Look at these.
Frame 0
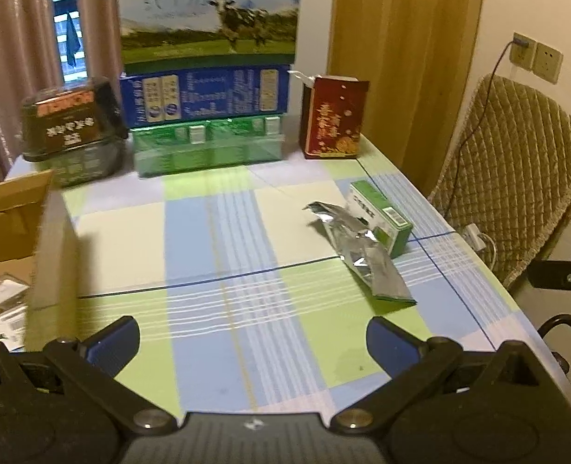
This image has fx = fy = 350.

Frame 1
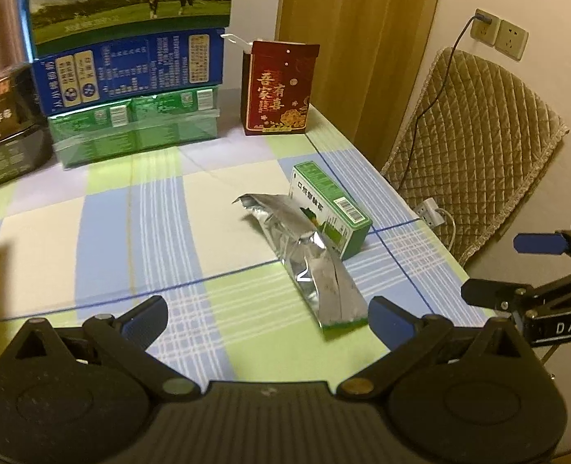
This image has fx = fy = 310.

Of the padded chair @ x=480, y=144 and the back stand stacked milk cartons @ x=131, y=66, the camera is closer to the back stand stacked milk cartons.
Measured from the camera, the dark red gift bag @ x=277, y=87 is 43 cm away.
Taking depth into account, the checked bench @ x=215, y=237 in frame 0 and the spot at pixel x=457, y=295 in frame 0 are 35 cm apart.
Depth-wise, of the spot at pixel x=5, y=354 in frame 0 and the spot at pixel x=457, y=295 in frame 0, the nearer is the spot at pixel x=5, y=354 in frame 0.
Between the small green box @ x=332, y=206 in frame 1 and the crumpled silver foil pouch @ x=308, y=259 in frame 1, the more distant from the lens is the small green box.
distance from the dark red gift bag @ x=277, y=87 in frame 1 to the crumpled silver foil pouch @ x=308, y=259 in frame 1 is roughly 29 cm
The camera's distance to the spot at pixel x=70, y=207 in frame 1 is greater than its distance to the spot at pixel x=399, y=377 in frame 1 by 28 cm.
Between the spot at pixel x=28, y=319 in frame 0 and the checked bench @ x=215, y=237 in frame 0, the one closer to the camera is the spot at pixel x=28, y=319 in frame 0.
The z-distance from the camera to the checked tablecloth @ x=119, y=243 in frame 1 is 32 cm.
